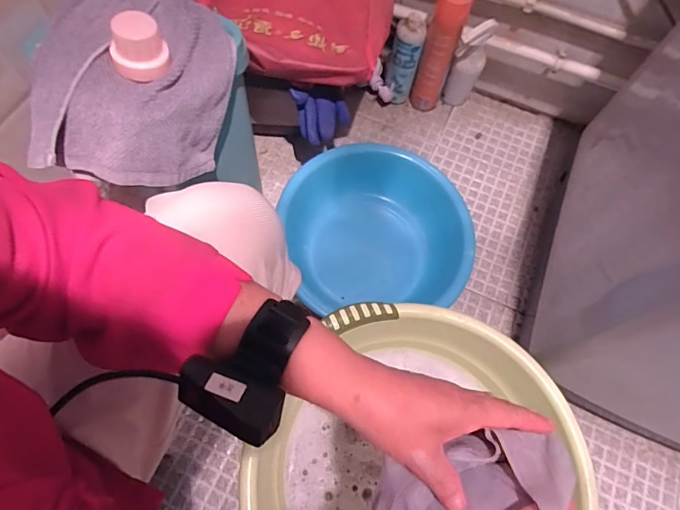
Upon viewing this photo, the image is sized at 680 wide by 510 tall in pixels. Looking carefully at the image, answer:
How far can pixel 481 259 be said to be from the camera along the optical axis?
85.9cm

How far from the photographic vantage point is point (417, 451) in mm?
282

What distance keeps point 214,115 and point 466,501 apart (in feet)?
1.61

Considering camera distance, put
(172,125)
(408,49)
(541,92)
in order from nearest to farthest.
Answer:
(172,125), (408,49), (541,92)

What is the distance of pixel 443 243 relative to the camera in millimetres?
813

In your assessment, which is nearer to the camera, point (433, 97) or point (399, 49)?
point (399, 49)

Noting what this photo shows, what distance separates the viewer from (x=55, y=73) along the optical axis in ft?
1.55

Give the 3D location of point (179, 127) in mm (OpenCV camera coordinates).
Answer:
(-190, -150, 512)

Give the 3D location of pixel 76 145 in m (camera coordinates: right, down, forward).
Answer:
(-0.304, -0.126, 0.498)

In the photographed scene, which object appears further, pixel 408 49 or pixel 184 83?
pixel 408 49

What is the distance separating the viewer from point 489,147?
963 millimetres

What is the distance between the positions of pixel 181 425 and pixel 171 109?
0.50 m

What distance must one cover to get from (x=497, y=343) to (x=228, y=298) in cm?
44.2

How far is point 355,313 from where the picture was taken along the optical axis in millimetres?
613

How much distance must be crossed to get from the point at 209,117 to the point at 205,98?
0.03 m

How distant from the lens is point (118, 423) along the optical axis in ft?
1.25

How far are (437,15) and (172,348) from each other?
751 mm

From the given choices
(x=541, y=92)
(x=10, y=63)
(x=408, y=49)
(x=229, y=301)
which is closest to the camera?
(x=229, y=301)

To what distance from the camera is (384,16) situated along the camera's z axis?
2.541ft

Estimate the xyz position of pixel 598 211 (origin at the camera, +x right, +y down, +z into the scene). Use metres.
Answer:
(0.382, -0.065, 0.639)

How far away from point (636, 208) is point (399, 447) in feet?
1.46

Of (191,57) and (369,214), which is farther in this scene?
(369,214)

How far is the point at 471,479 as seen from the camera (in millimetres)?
307
